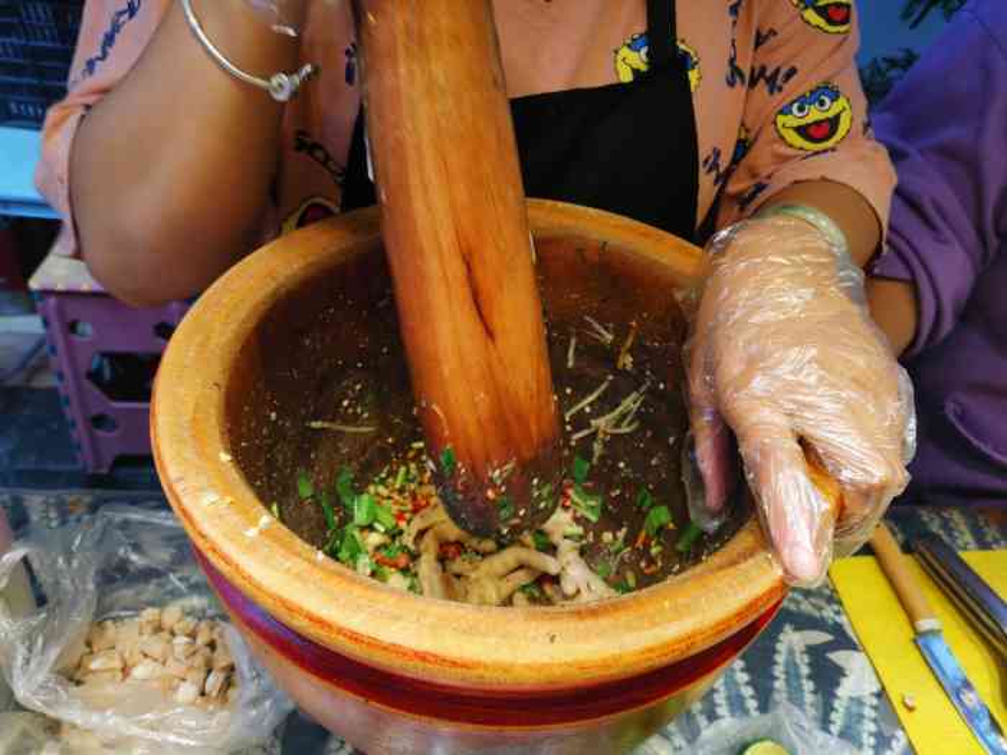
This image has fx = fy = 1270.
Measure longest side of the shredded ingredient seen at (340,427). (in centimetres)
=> 3.8 centimeters
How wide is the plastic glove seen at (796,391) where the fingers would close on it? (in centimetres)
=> 10.6 centimeters
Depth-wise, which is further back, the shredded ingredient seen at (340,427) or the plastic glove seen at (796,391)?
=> the shredded ingredient
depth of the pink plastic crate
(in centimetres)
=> 128.1 centimeters
